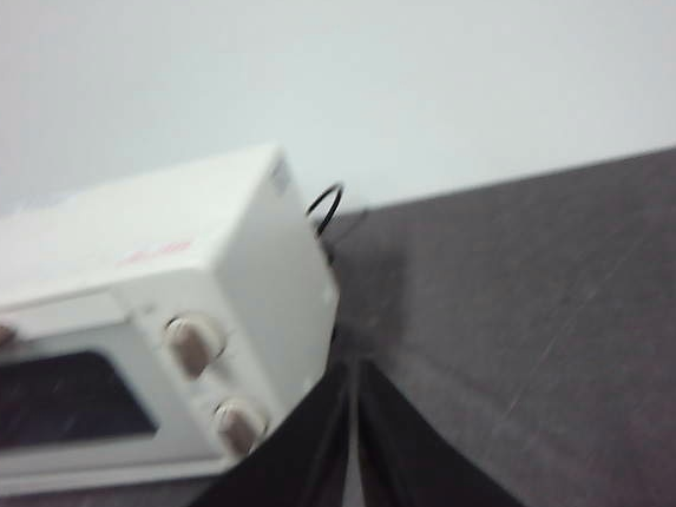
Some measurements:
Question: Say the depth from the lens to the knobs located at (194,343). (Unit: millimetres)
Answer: 319

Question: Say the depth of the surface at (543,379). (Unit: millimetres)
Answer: 424

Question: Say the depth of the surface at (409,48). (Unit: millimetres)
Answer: 654

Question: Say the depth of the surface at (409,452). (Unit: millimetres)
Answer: 81

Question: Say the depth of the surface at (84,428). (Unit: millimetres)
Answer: 397

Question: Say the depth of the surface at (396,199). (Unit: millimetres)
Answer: 765

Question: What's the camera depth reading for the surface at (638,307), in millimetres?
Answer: 462

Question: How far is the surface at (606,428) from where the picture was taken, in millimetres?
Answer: 372

